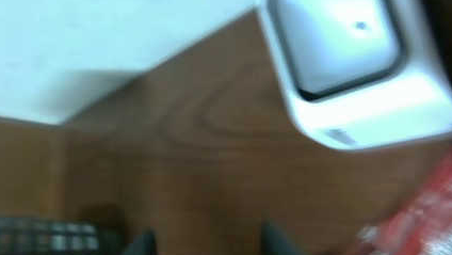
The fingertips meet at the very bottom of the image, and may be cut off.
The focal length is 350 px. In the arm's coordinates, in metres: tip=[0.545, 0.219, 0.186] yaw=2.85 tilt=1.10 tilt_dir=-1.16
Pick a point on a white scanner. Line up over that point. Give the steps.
White scanner: pixel (370, 97)
Spot straight below the gripper: (446, 249)
Offset right in the picture ≈ -0.001 m
Offset up in the picture ≈ 0.079 m
Picture right, in the arm's axes = (cos(yaw), sin(yaw)) = (cos(2.85), sin(2.85)) = (-0.958, 0.287)
Picture up, in the arm's axes = (-sin(yaw), cos(yaw)) = (-0.287, -0.958)
Move = offset right × picture right + offset up × picture up = -0.001 × (-0.958, 0.287) + 0.079 × (-0.287, -0.958) = (-0.022, -0.076) m
Target = tip + move = (0.545, 0.219) + (-0.022, -0.076) = (0.523, 0.143) m
Distance to move = √((-0.022)² + (-0.076)²) = 0.079 m
Lined up before moving (within 0.02 m)? 0.079 ≥ 0.02, so no
